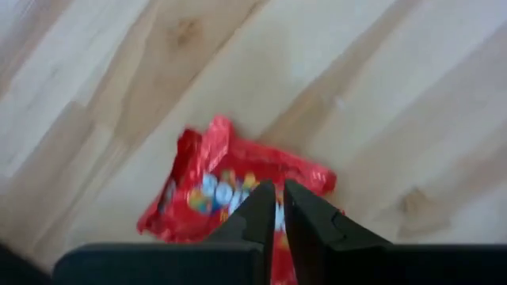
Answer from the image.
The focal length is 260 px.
<question>Q: how far are the fingertips from the shiny red packet at (198,197)? (Unit: mm)</question>
<answer>51 millimetres</answer>
